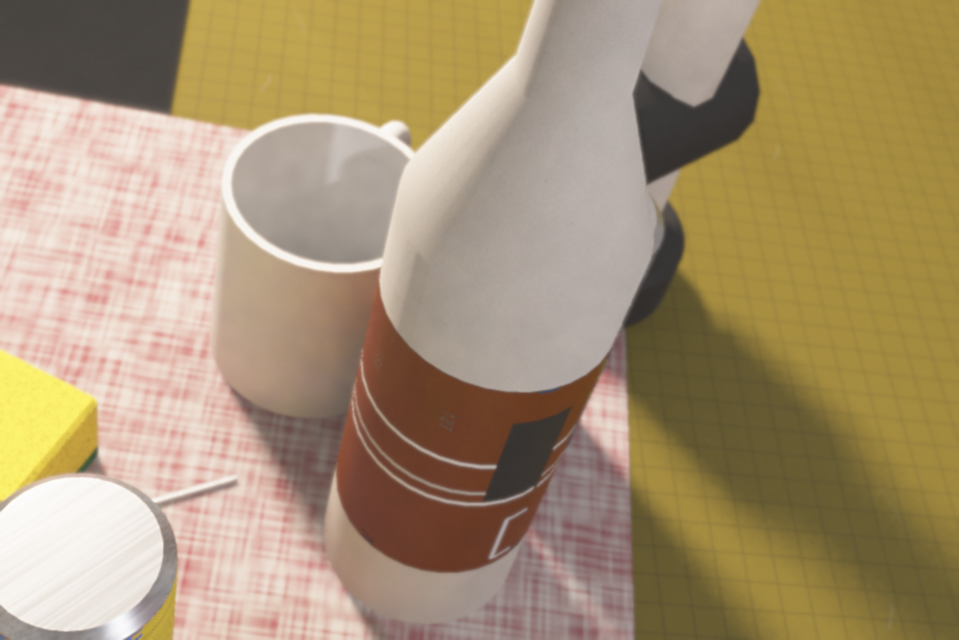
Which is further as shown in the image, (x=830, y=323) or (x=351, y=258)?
(x=830, y=323)

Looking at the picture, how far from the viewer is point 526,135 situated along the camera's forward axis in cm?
34.2

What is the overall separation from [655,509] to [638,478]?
1.6 centimetres

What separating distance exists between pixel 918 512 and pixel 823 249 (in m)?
0.155

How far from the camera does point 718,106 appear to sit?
0.540 meters

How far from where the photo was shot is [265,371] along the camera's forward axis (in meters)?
0.532

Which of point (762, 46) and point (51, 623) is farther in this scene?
point (762, 46)

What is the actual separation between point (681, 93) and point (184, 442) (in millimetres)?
240

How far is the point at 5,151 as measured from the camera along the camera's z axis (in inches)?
24.00

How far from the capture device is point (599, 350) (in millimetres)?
394

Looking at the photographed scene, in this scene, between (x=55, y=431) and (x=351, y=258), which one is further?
(x=351, y=258)

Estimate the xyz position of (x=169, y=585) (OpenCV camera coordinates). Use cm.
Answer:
(-8.2, 7.0, 35.1)

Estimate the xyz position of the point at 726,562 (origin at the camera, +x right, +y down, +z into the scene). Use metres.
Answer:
(0.102, 0.100, 0.551)

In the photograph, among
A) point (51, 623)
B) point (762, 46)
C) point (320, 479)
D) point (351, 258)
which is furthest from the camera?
point (762, 46)

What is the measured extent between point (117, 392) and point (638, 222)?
26.2cm

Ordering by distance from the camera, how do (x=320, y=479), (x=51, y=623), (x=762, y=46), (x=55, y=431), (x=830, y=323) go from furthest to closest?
(x=762, y=46)
(x=830, y=323)
(x=320, y=479)
(x=55, y=431)
(x=51, y=623)

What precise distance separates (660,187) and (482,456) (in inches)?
7.76

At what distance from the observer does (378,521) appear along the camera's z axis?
0.462 m

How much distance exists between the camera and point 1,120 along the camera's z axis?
2.038 feet

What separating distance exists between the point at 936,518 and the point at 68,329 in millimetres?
383

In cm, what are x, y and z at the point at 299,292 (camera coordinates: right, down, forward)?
(-6.6, -1.0, 49.1)

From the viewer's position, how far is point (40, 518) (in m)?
0.352

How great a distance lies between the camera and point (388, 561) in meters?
0.475
